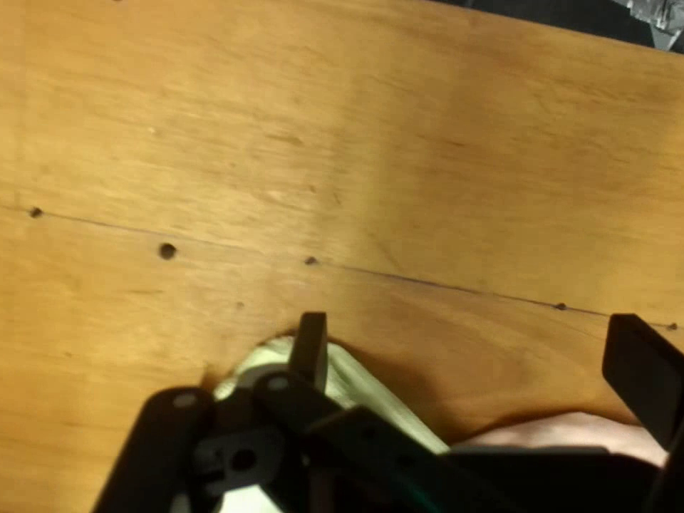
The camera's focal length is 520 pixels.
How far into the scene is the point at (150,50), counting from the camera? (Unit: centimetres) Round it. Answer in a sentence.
The depth is 27 centimeters.

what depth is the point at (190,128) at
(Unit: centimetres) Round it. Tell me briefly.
28 centimeters or so.

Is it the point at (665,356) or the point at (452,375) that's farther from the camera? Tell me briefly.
The point at (452,375), by depth.

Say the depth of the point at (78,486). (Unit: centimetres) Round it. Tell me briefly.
Close to 32 centimeters.

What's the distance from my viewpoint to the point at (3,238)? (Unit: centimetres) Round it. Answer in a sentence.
The point at (3,238) sits about 29 centimeters away.

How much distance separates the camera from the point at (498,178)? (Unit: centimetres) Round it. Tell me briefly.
Depth: 28 centimeters.

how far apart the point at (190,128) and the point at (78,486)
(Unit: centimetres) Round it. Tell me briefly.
Just about 23 centimeters.

